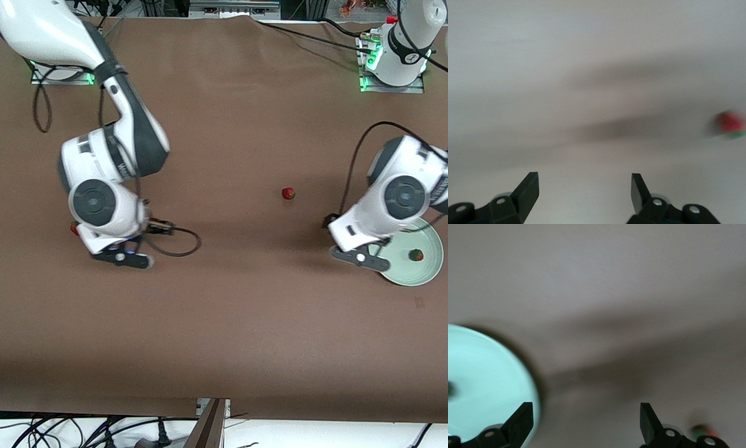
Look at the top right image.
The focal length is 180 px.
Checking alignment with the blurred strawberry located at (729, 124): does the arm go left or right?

Right.

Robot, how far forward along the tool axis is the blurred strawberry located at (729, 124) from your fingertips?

Approximately 92 millimeters.

